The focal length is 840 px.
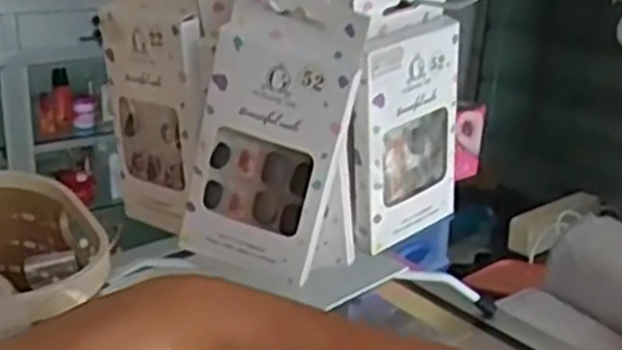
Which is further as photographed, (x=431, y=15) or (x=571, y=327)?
(x=571, y=327)

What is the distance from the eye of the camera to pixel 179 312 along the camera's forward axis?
0.269 metres

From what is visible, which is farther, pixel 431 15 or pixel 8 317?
pixel 431 15

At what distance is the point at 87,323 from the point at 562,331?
60.3 cm

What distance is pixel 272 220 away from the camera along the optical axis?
42.6 centimetres

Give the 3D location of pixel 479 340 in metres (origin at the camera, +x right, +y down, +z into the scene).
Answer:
(0.114, 0.112, 0.561)

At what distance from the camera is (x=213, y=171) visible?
42.3 cm

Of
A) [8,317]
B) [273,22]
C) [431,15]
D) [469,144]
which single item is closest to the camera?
[8,317]

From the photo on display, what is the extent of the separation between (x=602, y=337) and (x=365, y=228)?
0.386 m

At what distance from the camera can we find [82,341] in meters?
0.255

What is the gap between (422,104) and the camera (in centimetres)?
45.3

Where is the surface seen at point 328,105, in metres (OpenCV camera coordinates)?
(0.008, -0.033, 0.395)

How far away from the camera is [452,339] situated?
583mm

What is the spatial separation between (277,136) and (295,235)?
0.052 metres

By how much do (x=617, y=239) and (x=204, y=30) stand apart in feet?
1.611

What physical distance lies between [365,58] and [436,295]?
237 millimetres

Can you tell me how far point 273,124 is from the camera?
0.406 m

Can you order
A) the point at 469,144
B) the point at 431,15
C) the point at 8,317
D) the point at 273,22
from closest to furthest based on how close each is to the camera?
the point at 8,317, the point at 273,22, the point at 431,15, the point at 469,144

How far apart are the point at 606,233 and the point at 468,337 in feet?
0.852

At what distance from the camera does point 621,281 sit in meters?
0.735

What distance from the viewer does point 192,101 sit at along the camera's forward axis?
0.428 metres

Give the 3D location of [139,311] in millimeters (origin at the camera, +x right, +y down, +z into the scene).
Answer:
(-53, 42, 263)
